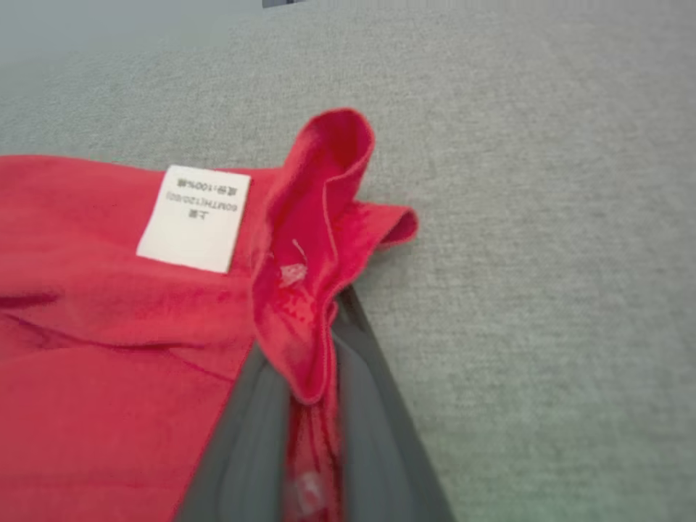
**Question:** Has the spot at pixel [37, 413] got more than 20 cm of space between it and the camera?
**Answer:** no

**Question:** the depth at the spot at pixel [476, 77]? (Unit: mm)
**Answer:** 152 mm from the camera.

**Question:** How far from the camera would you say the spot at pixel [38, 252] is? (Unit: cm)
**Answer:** It's about 10.1 cm away.

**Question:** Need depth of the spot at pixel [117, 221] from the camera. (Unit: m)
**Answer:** Its depth is about 0.107 m.

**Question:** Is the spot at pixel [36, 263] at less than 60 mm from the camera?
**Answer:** no

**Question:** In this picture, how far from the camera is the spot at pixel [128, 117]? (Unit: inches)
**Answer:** Looks like 6.5 in.

